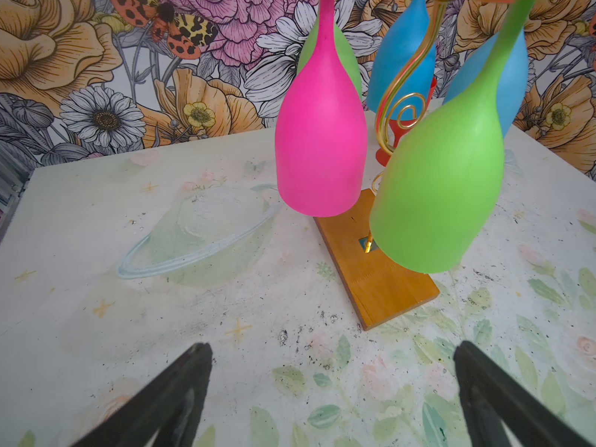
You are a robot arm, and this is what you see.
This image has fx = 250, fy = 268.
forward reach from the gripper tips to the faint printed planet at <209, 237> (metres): 0.297
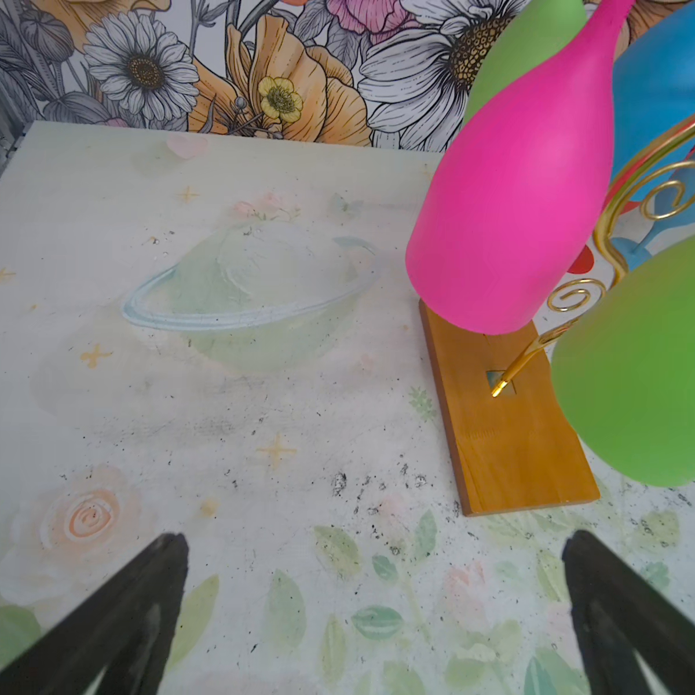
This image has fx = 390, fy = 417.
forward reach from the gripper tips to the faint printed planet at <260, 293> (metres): 0.332
